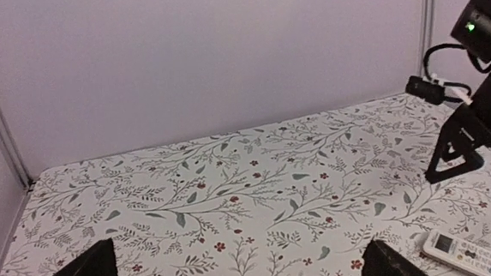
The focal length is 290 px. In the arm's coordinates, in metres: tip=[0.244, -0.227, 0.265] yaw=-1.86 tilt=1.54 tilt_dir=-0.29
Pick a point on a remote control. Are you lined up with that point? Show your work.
Remote control: at (450, 249)
Where the gripper would land if lowered vertically: below the picture
Offset right in the picture ≈ 0.291 m
Offset up in the picture ≈ 0.133 m
Picture right, in the arm's axes = (cos(yaw), sin(yaw)) = (cos(-1.86), sin(-1.86)) = (-0.285, -0.958)
Picture up, in the arm's axes = (-sin(yaw), cos(yaw)) = (0.958, -0.285)
Move = offset right × picture right + offset up × picture up = 0.291 × (-0.285, -0.958) + 0.133 × (0.958, -0.285) = (0.044, -0.317) m
New position = tip + move = (0.244, -0.227) + (0.044, -0.317) = (0.288, -0.544) m
Length of the move = √(0.044² + (-0.317)²) = 0.320 m
Lined up (within 0.02 m)? 0.320 ≥ 0.02, so no
